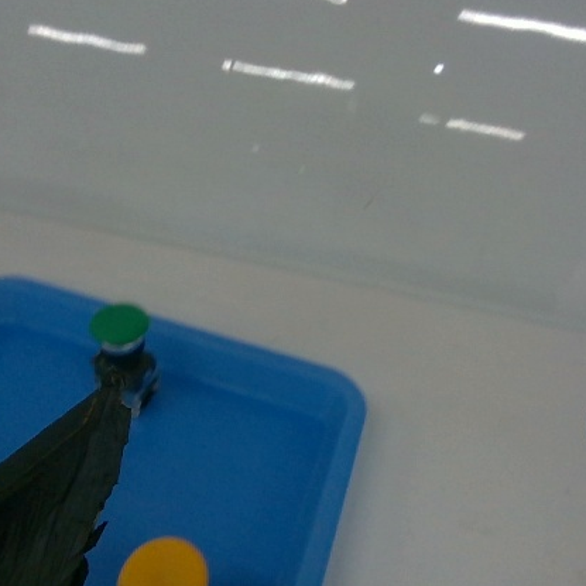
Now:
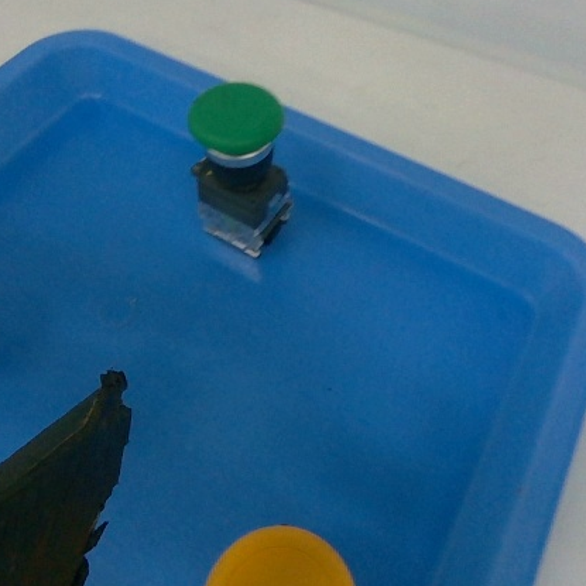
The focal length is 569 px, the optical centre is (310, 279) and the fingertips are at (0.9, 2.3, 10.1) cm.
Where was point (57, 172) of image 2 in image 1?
out of view
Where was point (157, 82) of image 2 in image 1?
[57, 306]
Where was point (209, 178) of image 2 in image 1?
[102, 365]
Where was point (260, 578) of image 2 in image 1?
[150, 567]
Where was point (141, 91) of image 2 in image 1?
[45, 313]
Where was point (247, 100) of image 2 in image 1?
[127, 313]
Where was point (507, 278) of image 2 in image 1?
[306, 407]
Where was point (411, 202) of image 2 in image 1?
[241, 367]
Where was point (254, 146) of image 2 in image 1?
[132, 338]
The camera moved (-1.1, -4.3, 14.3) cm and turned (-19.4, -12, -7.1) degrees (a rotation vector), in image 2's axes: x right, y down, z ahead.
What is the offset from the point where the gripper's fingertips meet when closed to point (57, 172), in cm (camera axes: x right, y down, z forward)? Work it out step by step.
Same point in image 1: out of view, so can't triangulate
Depth ≈ 29.7 cm
Right of the camera ≈ -13.4 cm
Down from the camera ≈ -5.6 cm
From the fingertips = (right, down, depth) - fingertips = (-13.4, -5.6, 29.7) - (0.9, 2.3, 10.1) = (-14.3, -7.9, 19.6) cm
If I closed now, would that point be between the fingertips? no
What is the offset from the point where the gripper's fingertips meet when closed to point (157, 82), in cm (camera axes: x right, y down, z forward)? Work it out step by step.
Same point in image 1: (57, 306)
Lens distortion: small
Corrected for the turn = (57, 306) rotated by (19.4, 12, 7.1) degrees = (192, 89)
Disparity in x = 192 - 157 = 35 px
Pixels from centre = 192 - 310 = -118 px
Depth = (focal length · move right - pixels from centre · move ahead) / disparity = (569 · (-1.1) - (-118) · 14.3) / 35 = (-625.9 - (-1687.4)) / 35 = 1061.5 / 35 = 30.3 cm
Right of the camera = (x - centre x) · depth / focal length = (157 - 310) · 30.3 / 569 = -8.1 cm
Down from the camera = (y - centre y) · depth / focal length = (82 - 279) · 30.3 / 569 = -10.5 cm
From the fingertips = (right, down, depth) - fingertips = (-8.1, -10.5, 30.3) - (0.9, 2.3, 10.1) = (-9.0, -12.8, 20.2) cm
If I closed now, would that point be between the fingertips? no
